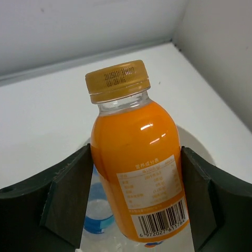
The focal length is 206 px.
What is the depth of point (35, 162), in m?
0.436
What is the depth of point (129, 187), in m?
0.123
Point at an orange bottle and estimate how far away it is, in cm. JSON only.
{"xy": [134, 162], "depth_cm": 11.8}
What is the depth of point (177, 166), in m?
0.132
